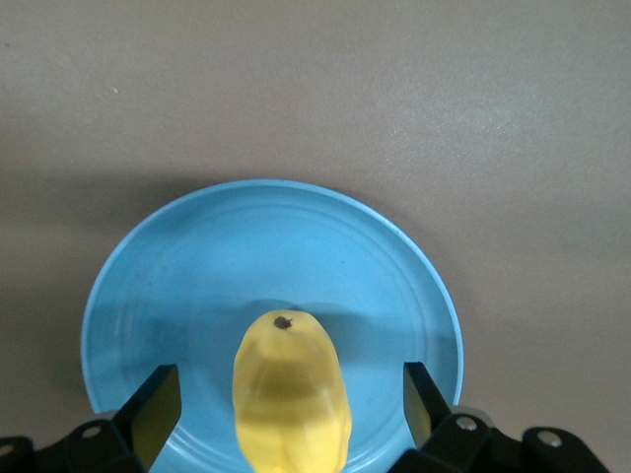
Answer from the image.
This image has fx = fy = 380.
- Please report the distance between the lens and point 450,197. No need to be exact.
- Roughly 8 in.
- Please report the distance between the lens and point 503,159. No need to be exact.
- Roughly 8 in.
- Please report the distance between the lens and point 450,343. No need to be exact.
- Roughly 8 in.
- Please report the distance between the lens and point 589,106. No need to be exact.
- Roughly 7 in.
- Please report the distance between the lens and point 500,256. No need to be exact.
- Roughly 8 in.
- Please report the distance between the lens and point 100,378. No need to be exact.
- Roughly 8 in.
